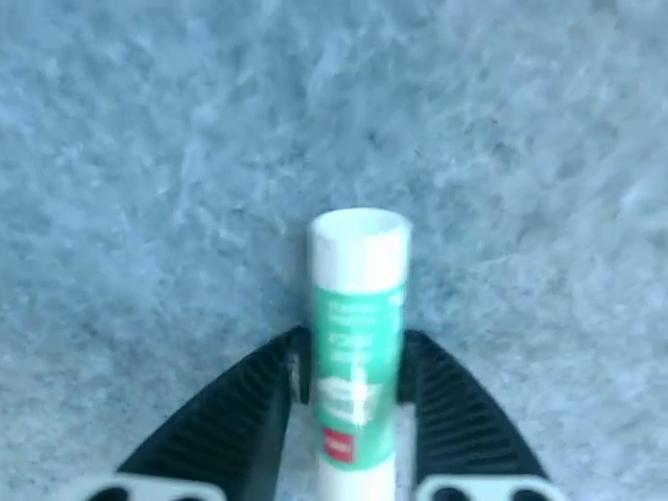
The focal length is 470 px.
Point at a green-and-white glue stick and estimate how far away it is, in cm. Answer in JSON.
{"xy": [357, 276], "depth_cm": 9.2}
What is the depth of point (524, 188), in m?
0.104
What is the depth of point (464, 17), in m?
0.090
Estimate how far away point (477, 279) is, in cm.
11.2
